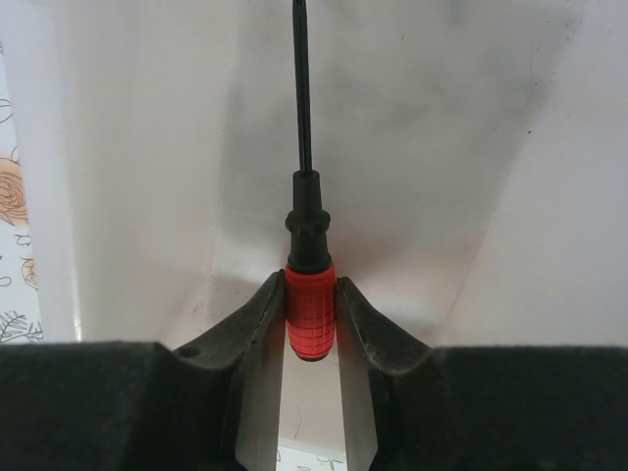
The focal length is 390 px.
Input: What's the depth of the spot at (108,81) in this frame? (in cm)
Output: Approx. 13.3 cm.
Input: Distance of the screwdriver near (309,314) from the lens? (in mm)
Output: Approx. 139 mm.
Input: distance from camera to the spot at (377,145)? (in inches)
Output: Approx. 5.1 in.
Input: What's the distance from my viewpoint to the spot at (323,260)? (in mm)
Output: Approx. 132 mm.
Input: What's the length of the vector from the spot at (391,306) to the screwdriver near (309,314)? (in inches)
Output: Approx. 1.5 in.
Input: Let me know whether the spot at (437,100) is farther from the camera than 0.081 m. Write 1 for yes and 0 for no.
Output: 1
